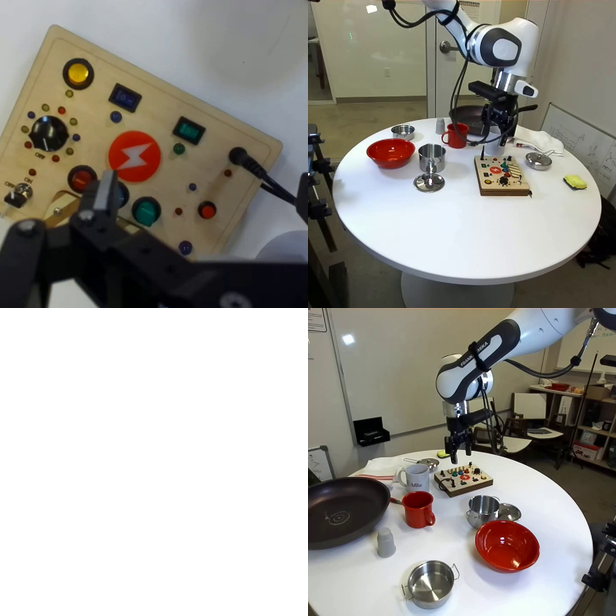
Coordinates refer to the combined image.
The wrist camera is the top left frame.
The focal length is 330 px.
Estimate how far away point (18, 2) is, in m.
0.259
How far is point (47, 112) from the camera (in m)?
0.246
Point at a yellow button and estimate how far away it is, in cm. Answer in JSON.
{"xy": [79, 74], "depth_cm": 23.8}
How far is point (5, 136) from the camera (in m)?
0.249
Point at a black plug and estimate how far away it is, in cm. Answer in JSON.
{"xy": [238, 157], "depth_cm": 24.0}
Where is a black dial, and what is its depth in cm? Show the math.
Pixel: (49, 133)
Opposite edges: (32, 125), (65, 142)
Size in the image = sqrt((65 - 32)^2 + (142 - 125)^2) = 37 px
Physical size ≈ 2.6 cm
Distance = focal length * physical size / size in the image = 330 * 2.6 / 37 = 23.2 cm
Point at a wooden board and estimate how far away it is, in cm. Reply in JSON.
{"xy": [153, 105], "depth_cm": 24.4}
